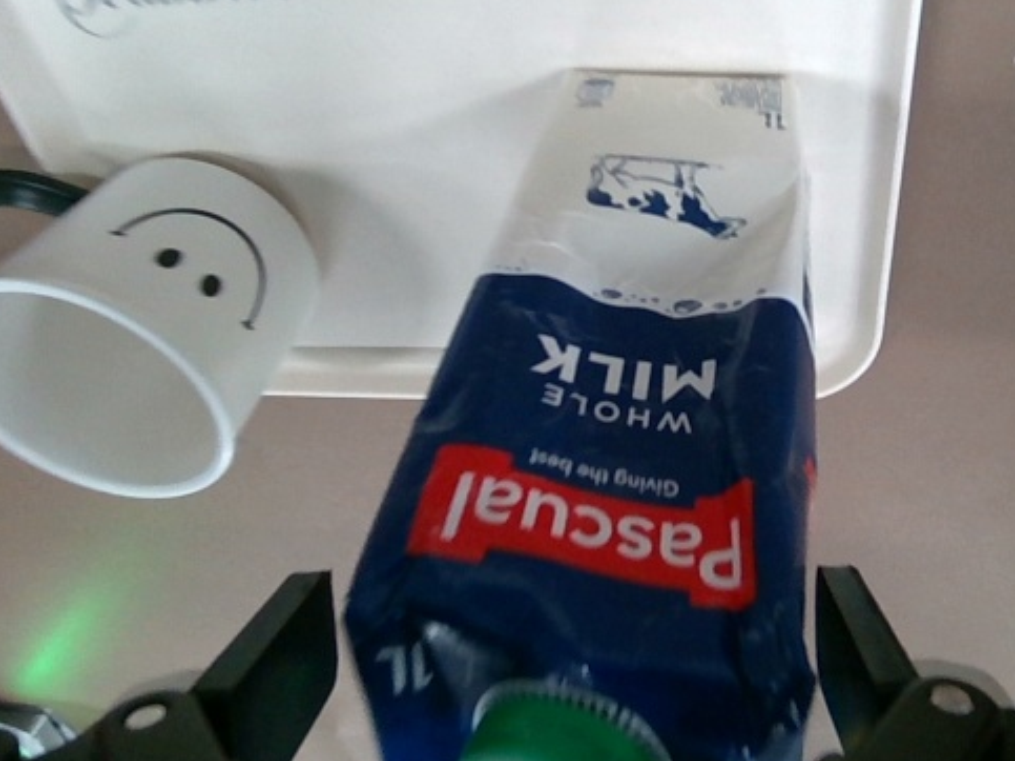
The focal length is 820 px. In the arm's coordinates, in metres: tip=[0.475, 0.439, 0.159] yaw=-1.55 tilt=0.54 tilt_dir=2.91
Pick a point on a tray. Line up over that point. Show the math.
Tray: pixel (480, 9)
Spot straight below the gripper: (658, 191)
Offset right in the picture: about -0.057 m
Offset up in the picture: about 0.063 m
Picture right, in the arm's axes = (cos(yaw), sin(yaw)) = (cos(-1.55), sin(-1.55)) = (0.021, -1.000)
Picture up, in the arm's axes = (-sin(yaw), cos(yaw)) = (1.000, 0.021)
Move = offset right * picture right + offset up * picture up = -0.057 * (0.021, -1.000) + 0.063 * (1.000, 0.021) = (0.062, 0.058) m
Goal = tip + move = (0.475, 0.439) + (0.062, 0.058) = (0.537, 0.497) m
Distance to move = sqrt(0.062^2 + 0.058^2) = 0.085 m
Lined up to begin with (within 0.02 m)? 0.085 >= 0.02, so no
